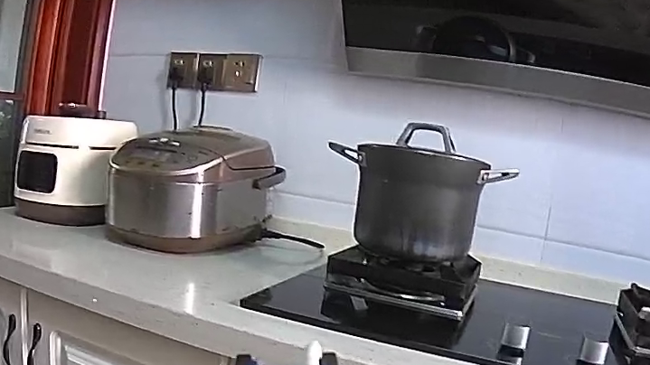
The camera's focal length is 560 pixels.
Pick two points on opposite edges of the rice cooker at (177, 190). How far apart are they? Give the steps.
True span ≈ 30.8 cm
Endpoints: (108, 190), (269, 190)
Span in the image = 269 − 108 = 161 px
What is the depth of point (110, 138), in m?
1.092
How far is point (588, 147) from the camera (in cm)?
97.3
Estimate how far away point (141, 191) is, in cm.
94.6
